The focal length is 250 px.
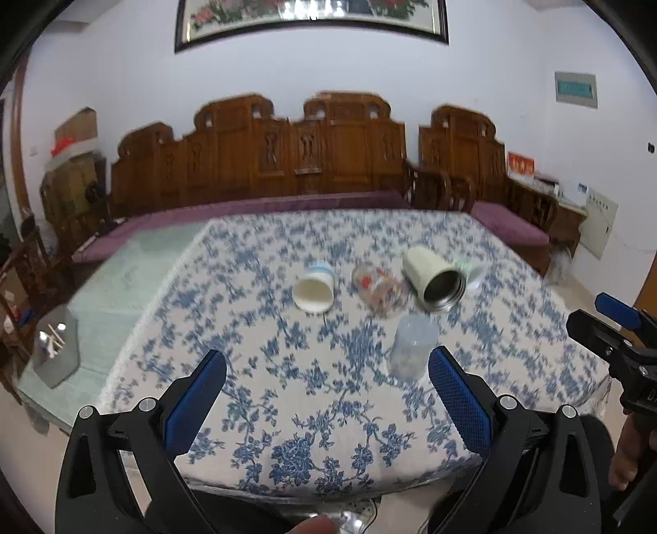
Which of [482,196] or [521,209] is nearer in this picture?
[521,209]

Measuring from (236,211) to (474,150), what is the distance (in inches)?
61.94

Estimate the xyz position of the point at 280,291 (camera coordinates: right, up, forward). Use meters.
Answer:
(-0.093, -0.024, 0.493)

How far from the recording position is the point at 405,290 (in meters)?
0.492

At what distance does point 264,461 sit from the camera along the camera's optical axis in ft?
0.742

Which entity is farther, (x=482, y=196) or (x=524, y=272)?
(x=482, y=196)

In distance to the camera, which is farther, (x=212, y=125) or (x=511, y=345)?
(x=212, y=125)

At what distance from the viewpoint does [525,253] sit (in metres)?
1.034

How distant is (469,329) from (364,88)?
149.1 centimetres

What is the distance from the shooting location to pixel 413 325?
11.93 inches

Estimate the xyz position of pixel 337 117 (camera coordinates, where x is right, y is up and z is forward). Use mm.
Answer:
(59, 961, 1284)

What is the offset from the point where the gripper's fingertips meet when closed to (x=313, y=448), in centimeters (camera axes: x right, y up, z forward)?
(-1.6, -16.0, 11.3)

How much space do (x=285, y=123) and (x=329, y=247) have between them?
1.093 m

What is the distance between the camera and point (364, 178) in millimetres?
1421

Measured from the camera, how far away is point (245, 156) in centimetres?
133.9

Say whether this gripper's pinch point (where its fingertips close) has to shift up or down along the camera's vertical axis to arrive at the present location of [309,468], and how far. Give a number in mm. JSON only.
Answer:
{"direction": "down", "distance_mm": 175}

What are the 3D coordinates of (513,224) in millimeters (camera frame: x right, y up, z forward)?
(1007, 297, 1077)

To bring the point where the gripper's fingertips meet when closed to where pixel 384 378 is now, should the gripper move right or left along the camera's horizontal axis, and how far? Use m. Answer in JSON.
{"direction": "right", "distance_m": 0.079}

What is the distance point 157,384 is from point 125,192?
1.781 m

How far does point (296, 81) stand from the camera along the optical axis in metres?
1.169

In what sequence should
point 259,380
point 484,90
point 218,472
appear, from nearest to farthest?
point 218,472
point 259,380
point 484,90

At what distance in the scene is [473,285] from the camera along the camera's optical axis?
480 millimetres

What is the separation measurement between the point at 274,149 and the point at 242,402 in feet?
4.651

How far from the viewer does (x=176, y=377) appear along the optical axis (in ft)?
1.023

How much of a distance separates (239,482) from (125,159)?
203.8 centimetres

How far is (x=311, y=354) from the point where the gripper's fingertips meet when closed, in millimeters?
248

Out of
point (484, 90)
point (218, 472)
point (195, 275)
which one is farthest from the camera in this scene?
point (484, 90)
